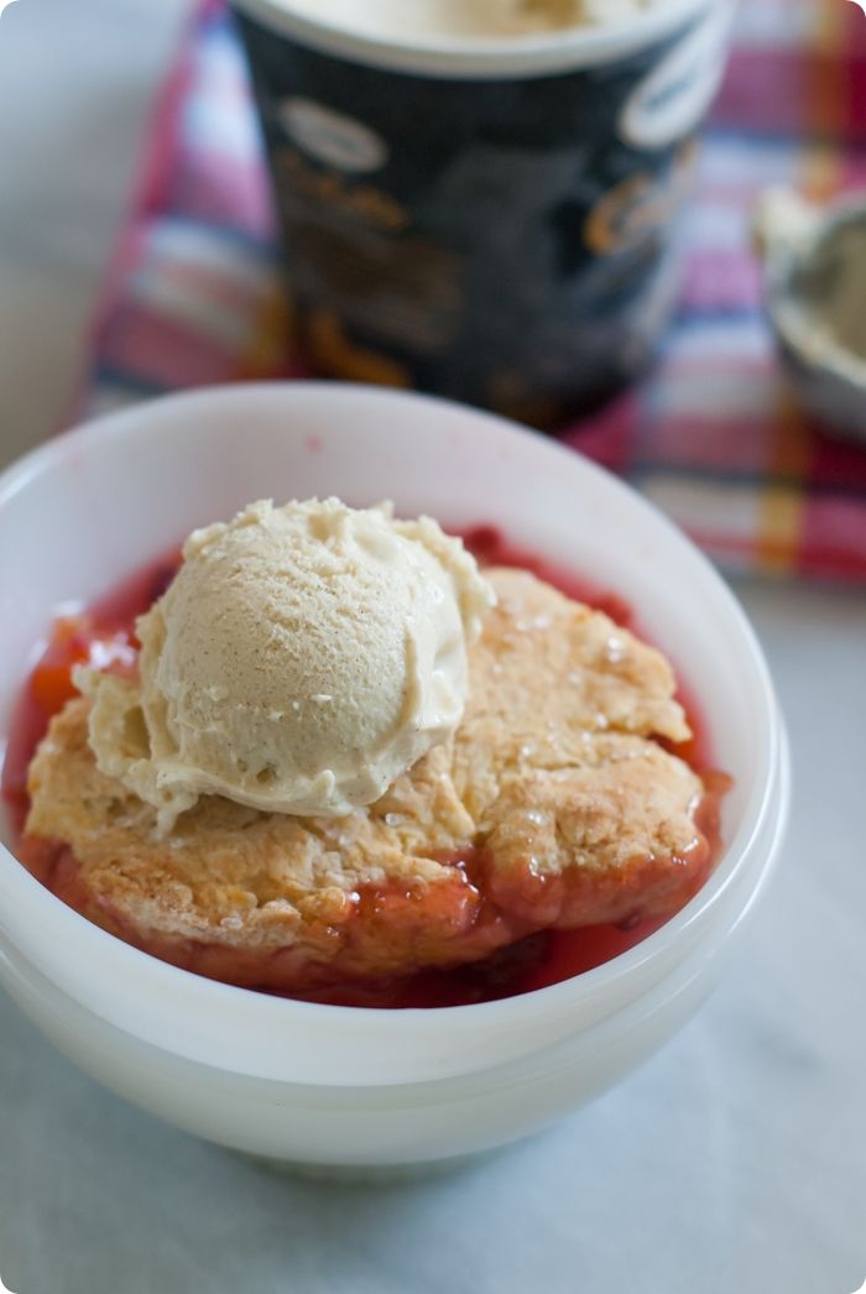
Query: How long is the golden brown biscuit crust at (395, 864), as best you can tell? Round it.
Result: 9 cm
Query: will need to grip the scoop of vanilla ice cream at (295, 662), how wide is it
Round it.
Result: 6 cm
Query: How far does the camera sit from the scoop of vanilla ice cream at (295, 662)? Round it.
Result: 30 cm
